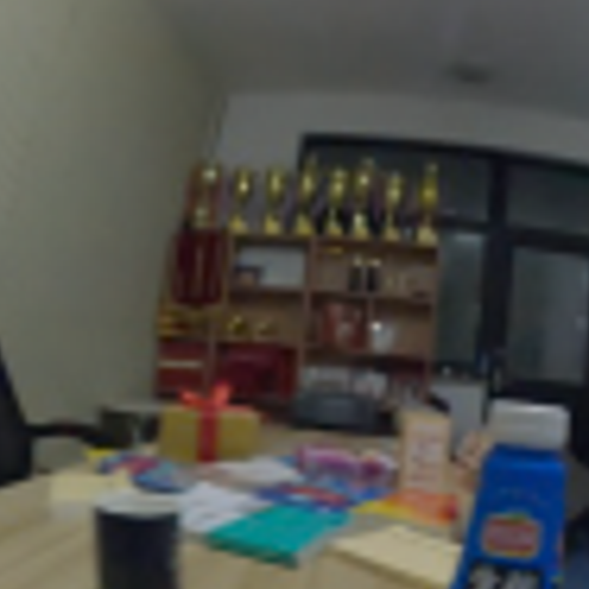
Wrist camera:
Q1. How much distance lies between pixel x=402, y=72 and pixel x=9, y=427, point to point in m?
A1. 3.27 metres.

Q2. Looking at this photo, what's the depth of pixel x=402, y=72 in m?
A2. 3.69 metres.

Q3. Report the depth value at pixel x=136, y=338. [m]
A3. 3.47 metres.

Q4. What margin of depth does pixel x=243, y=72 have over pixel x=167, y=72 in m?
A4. 0.60 metres.

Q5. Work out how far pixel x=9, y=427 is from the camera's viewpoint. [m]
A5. 1.77 metres.

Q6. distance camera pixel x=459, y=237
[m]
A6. 3.84 metres.

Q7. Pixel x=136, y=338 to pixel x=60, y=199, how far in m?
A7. 1.25 metres.

